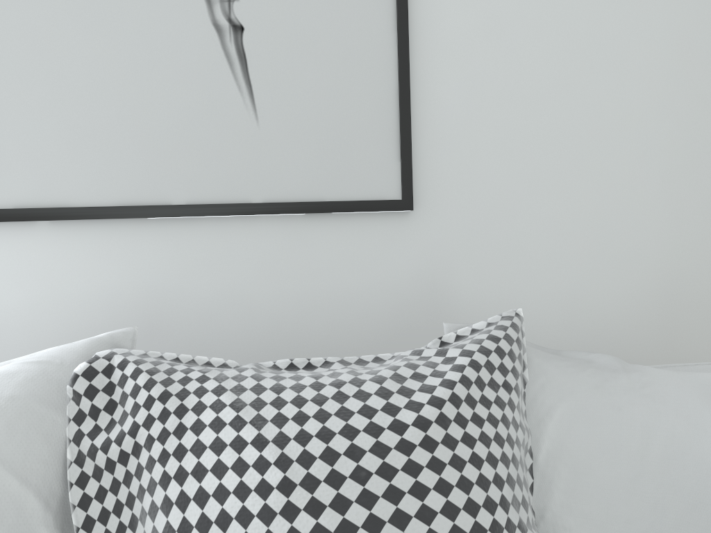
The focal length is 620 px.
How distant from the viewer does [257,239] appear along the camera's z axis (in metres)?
1.04

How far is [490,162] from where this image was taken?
1.14m

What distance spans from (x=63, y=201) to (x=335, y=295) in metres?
0.46

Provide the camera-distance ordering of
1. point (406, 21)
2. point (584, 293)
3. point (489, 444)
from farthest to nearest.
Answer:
point (584, 293) → point (406, 21) → point (489, 444)

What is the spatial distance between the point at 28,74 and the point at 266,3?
38 cm

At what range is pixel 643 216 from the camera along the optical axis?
4.04 feet

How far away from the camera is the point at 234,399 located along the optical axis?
63 centimetres

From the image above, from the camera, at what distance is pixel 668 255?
1.25 m

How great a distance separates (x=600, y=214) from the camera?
1.21 meters

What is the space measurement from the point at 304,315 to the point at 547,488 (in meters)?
0.51

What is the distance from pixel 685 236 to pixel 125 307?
109 cm

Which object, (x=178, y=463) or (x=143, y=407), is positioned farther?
(x=143, y=407)

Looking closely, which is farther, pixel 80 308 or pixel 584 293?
pixel 584 293

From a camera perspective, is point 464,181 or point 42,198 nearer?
point 42,198

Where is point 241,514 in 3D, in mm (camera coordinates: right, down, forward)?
(-101, 220, 546)

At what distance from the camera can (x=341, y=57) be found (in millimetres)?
1049

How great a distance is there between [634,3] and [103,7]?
38.2 inches

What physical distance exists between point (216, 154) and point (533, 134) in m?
0.59

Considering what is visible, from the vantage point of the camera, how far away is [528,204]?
3.82 ft

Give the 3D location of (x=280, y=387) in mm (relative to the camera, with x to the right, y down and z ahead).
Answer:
(-79, 127, 648)

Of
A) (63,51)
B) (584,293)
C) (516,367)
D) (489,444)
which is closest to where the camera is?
(489,444)

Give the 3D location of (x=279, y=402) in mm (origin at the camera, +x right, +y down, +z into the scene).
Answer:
(-77, 139, 626)

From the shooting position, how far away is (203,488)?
1.86 ft
